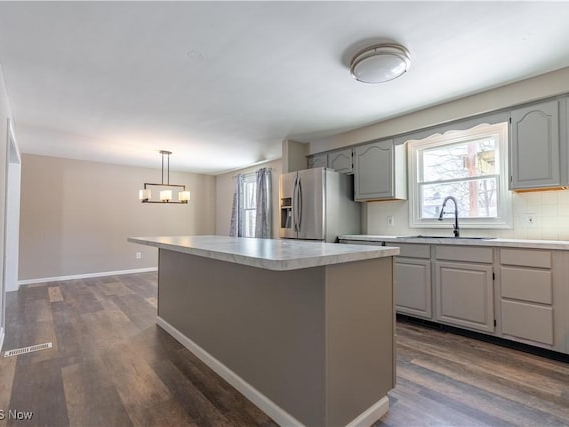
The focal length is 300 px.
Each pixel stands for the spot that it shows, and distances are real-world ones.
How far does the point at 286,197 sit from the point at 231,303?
8.04ft

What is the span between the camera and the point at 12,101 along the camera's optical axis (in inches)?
122

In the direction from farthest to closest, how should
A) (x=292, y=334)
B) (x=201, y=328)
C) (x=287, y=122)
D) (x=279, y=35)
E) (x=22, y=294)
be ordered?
(x=22, y=294) > (x=287, y=122) > (x=201, y=328) > (x=279, y=35) > (x=292, y=334)

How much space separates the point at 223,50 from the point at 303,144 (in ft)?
8.53

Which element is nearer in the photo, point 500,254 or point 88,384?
point 88,384

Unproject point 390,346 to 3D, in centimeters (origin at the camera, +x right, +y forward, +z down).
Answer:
(62, 173, 78)

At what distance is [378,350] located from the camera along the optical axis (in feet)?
5.40

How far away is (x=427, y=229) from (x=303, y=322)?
2577 millimetres

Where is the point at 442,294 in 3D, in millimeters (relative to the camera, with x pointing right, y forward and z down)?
(1538, 2855, 786)

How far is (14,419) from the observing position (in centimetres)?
168

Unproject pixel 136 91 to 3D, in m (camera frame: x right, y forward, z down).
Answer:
(-1.37, 2.87, -1.13)

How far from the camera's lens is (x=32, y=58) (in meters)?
2.33

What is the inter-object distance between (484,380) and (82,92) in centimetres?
402

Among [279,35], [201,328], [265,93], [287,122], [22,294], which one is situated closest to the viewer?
[279,35]

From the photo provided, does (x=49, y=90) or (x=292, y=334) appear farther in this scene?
(x=49, y=90)

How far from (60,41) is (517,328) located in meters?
4.04

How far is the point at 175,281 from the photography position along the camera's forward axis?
2.94 meters

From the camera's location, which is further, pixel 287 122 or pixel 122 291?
pixel 122 291

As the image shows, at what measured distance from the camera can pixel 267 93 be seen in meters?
2.90

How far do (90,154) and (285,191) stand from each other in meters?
3.65

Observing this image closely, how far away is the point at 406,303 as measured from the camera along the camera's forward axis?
124 inches

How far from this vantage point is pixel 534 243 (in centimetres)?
232

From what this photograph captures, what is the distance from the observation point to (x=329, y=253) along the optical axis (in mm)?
1397
